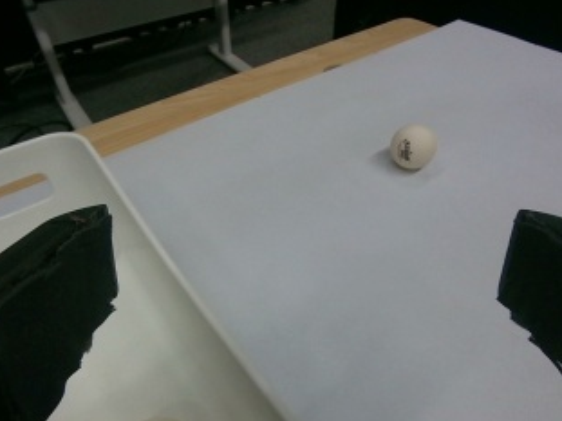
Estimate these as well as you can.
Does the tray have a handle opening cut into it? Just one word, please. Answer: Yes
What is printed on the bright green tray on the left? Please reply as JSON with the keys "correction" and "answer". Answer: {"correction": "The tray on the left is white, not bright green.", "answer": "No printing is visible on it."}
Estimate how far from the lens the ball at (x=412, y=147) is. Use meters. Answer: 0.342 m
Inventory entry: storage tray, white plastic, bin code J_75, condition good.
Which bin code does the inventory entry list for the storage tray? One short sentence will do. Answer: The listed bin code is J_75.
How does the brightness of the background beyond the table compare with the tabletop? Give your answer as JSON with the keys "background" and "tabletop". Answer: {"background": "dark", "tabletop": "brighter"}
